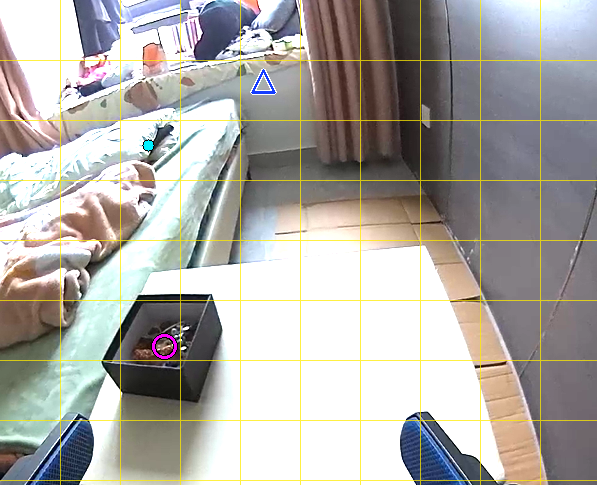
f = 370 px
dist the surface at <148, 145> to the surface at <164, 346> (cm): 80.0
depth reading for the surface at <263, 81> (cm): 174.4
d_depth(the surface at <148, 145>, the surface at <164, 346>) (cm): 62.1
